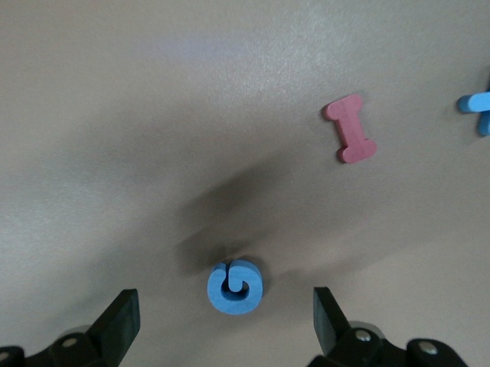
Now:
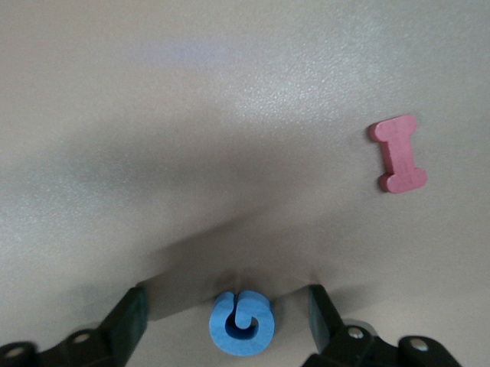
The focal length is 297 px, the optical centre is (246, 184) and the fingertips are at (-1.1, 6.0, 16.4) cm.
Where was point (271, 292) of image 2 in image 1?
[258, 259]
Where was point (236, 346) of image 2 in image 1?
[232, 307]
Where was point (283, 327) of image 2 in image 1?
[271, 287]
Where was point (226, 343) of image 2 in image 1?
[223, 305]
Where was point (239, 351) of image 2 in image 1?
[235, 310]
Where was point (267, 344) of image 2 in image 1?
[258, 303]
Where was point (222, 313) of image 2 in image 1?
[216, 281]
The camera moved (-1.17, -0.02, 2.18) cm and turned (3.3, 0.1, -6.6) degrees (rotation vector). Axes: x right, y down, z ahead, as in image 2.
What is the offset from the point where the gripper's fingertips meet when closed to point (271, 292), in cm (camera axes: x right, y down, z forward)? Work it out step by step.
Match in image 1: (258, 259)
Lens distortion: small
With the camera's turn undone = (258, 259) rotated by (-3.3, -0.1, 6.6) degrees = (248, 278)
Shift in x = 248 - 271 = -23 px
Pixels from centre = 248 - 246 = 2 px
Depth = (focal length * move right - pixels from centre * move ahead) / shift = (297 * (-1.17) - 2 * 2.18) / (-23) = (-347.49 - 4.36) / (-23) = -351.85 / (-23) = 15.3 cm
Right of the camera = (x - centre x) * depth / focal length = (271 - 246) * 15.3 / 297 = 1.3 cm
Down from the camera = (y - centre y) * depth / focal length = (292 - 184) * 15.3 / 297 = 5.6 cm
Offset = (right, down, depth) - fingertips = (1.3, 5.6, 15.3) - (-1.1, 6.0, 16.4) = (2.4, -0.4, -1.1) cm
Between the fingers? maybe
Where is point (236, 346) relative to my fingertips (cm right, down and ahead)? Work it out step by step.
Match in image 1: (232, 307)
Lens distortion: small
With the camera's turn undone = (232, 307) rotated by (-3.3, -0.1, 6.6) degrees = (216, 325)
Shift in y = 325 - 346 = -21 px
Pixels from centre = 325 - 184 = 141 px
Depth = (focal length * move down - pixels from centre * move ahead) / shift = (297 * (-0.02) - 141 * 2.18) / (-21) = (-5.94 - 307.38) / (-21) = -313.32 / (-21) = 14.9 cm
Right of the camera = (x - centre x) * depth / focal length = (236 - 246) * 14.9 / 297 = -0.5 cm
Down from the camera = (y - centre y) * depth / focal length = (346 - 184) * 14.9 / 297 = 8.1 cm
Offset = (right, down, depth) - fingertips = (-0.5, 8.1, 14.9) - (-1.1, 6.0, 16.4) = (0.6, 2.1, -1.5) cm
Between the fingers? no
